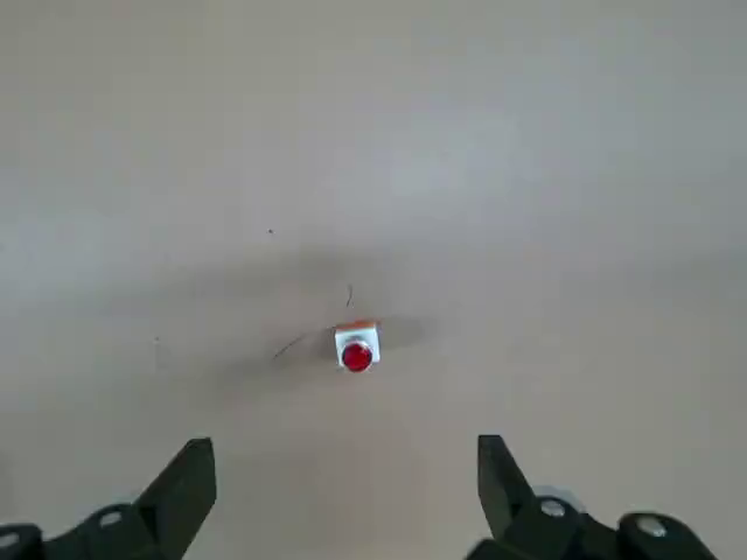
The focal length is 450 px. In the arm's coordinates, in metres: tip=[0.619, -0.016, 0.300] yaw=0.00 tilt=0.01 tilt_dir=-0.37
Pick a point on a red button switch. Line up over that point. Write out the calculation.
Red button switch: at (356, 348)
Going straight down, the gripper lands at: (365, 301)
Offset right in the image ~ -0.006 m
Offset up in the image ~ -0.026 m
Image right, in the arm's axes = (cos(yaw), sin(yaw)) = (cos(0.00), sin(0.00)) = (1.000, 0.000)
Image up, in the arm's axes = (-sin(yaw), cos(yaw)) = (0.000, 1.000)
Move = offset right * image right + offset up * image up = -0.006 * (1.000, 0.000) + (-0.026) * (0.000, 1.000) = (-0.006, -0.026) m
Goal = tip + move = (0.619, -0.016) + (-0.006, -0.026) = (0.613, -0.042) m
Length of the move = sqrt((-0.006)**2 + (-0.026)**2) = 0.027 m
Already lined up (within 0.02 m)? 0.027 >= 0.02, so no
